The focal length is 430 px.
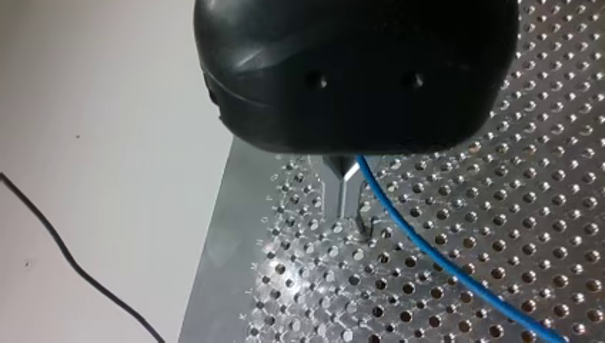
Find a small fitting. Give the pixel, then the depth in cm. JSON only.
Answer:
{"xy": [365, 227], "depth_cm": 34.2}

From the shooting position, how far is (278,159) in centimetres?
38.7

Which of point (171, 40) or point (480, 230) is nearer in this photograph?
point (480, 230)

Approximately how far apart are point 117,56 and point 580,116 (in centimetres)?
133.9

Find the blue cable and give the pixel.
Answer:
(428, 253)

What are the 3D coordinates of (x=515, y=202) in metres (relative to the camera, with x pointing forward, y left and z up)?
(0.325, -0.156, -0.016)

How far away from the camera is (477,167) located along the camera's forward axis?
0.341 m

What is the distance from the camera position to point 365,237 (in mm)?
340

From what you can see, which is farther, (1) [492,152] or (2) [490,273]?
(1) [492,152]

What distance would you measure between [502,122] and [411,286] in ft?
0.499

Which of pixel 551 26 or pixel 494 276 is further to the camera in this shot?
pixel 551 26

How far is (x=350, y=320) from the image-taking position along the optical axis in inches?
12.58

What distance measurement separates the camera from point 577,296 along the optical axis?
29.5 cm

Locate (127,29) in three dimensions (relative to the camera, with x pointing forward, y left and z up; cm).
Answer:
(140.5, 57.6, 48.8)

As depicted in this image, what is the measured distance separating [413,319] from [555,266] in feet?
0.344

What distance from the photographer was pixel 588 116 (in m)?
0.337

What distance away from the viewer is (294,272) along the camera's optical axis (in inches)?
13.49

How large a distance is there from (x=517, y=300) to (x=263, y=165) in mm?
225

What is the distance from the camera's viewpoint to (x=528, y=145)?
0.339 m
